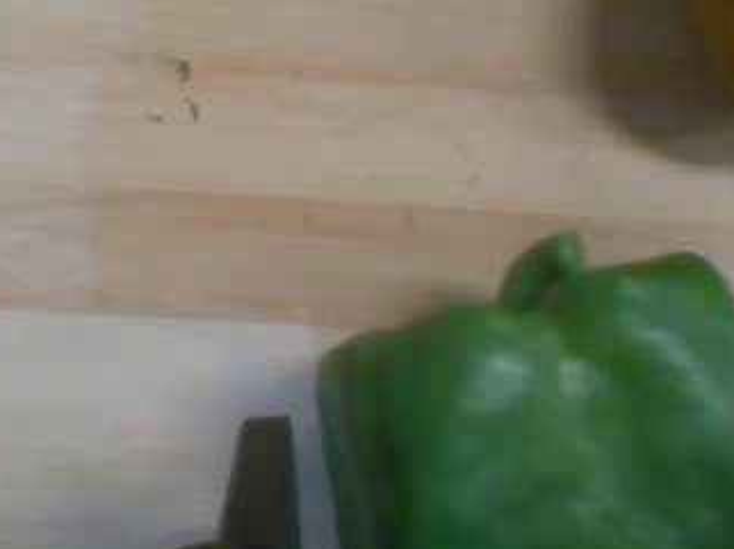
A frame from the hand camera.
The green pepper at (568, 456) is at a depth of 0.182 m.
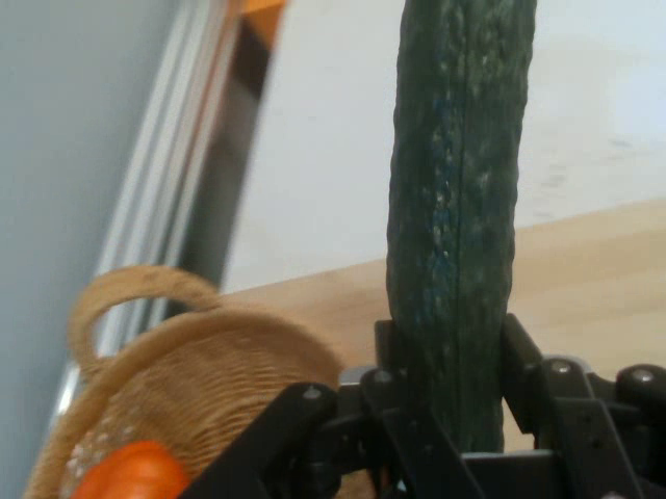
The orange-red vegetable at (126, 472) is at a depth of 0.383 m.
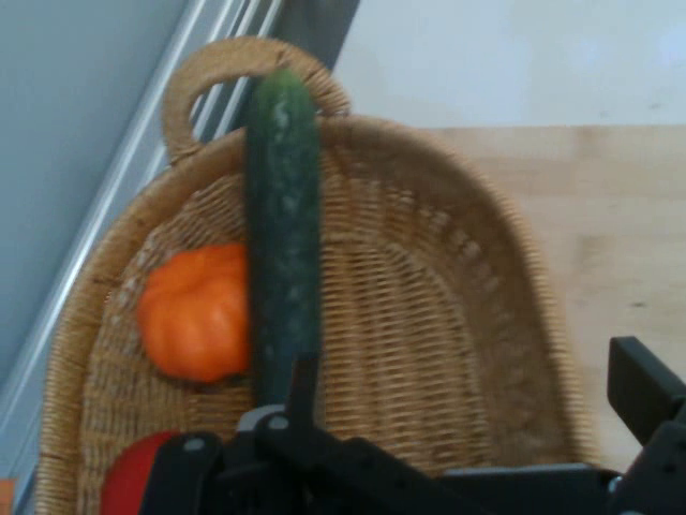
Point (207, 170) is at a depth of 0.369 m.
